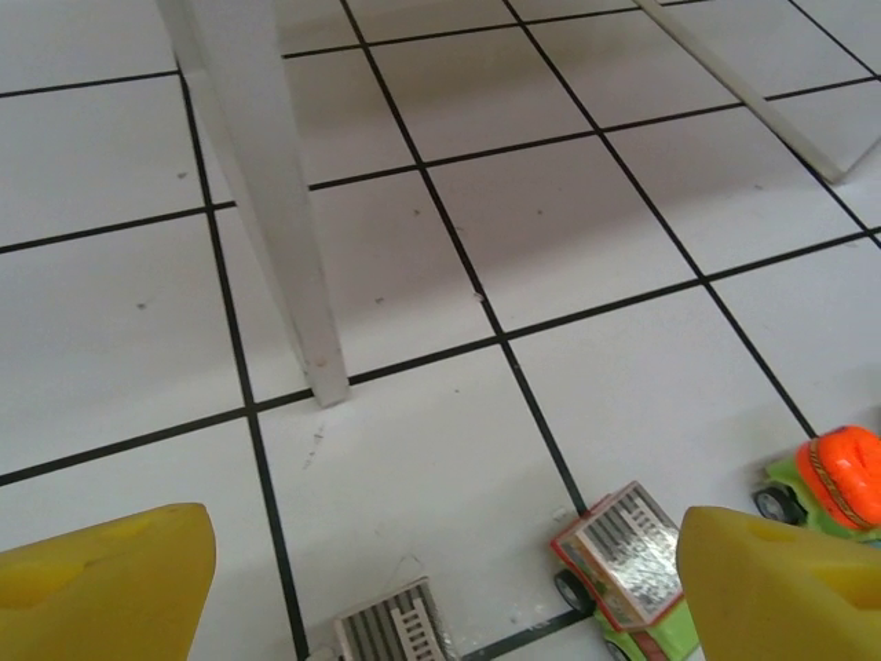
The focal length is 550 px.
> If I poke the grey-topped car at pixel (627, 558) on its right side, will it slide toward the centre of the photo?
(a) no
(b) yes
b
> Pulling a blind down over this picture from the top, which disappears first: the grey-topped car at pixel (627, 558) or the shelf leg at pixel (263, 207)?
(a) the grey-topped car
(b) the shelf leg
b
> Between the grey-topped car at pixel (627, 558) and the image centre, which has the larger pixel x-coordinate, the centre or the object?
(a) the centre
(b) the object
b
